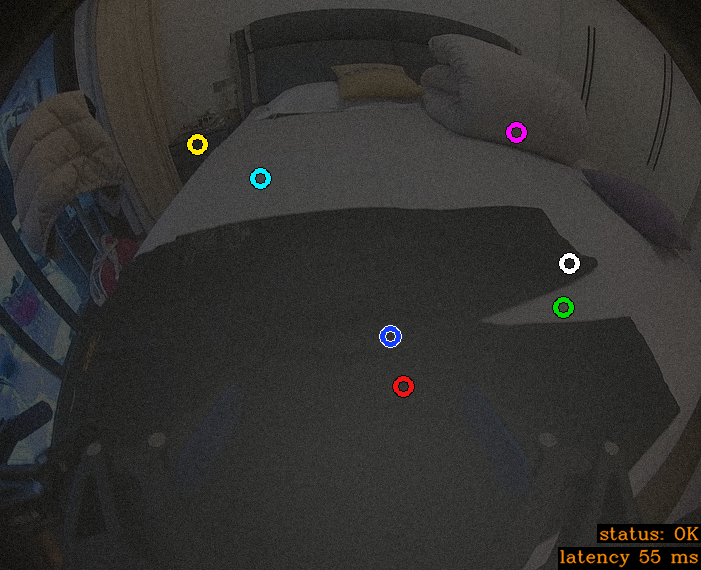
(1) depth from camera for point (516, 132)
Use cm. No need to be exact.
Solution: ~67 cm.
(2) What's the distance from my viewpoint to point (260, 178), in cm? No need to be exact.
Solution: ~47 cm.
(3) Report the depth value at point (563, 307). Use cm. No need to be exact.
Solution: ~25 cm.
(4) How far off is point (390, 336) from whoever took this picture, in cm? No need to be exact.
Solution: ~21 cm.
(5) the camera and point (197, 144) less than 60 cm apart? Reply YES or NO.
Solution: NO.
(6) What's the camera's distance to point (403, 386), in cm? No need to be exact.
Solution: ~18 cm.
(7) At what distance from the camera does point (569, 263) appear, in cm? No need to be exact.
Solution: ~28 cm.
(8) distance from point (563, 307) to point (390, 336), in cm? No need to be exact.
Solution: ~22 cm.
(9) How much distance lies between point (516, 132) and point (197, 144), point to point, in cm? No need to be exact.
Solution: ~172 cm.
